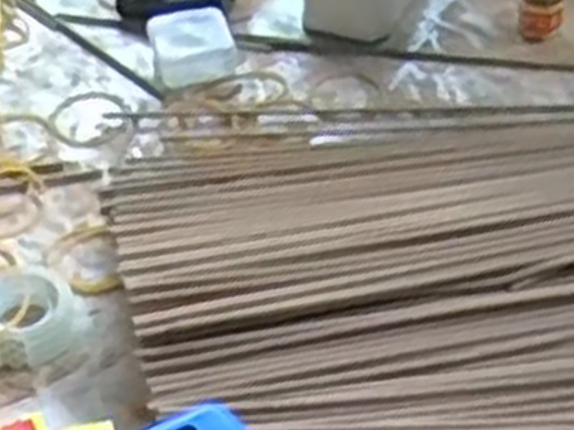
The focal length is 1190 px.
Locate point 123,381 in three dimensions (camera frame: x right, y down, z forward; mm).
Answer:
(-71, 73, 519)

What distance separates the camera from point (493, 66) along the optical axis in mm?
678

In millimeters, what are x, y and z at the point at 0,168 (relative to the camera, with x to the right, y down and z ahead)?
(-149, -24, 627)

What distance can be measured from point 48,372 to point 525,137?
10.77 inches

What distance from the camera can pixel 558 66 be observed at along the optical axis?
679mm

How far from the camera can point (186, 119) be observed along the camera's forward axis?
2.148 ft

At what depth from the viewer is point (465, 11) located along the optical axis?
2.408 ft

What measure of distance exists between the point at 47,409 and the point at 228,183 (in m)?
0.157

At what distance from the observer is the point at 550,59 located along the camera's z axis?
68.6 centimetres

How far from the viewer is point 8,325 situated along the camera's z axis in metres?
0.524

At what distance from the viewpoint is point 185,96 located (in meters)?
0.675

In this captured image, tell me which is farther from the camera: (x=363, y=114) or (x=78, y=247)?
(x=363, y=114)

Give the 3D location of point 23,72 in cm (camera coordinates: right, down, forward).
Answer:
(-15.0, -8.1, 68.9)

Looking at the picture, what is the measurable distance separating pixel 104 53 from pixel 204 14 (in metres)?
0.063

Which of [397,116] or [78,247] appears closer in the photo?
[78,247]

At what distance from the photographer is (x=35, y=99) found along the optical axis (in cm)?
67.2

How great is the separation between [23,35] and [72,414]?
11.56 inches

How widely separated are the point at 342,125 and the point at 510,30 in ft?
0.460

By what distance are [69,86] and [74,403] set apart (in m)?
0.234

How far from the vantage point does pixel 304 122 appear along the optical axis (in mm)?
652
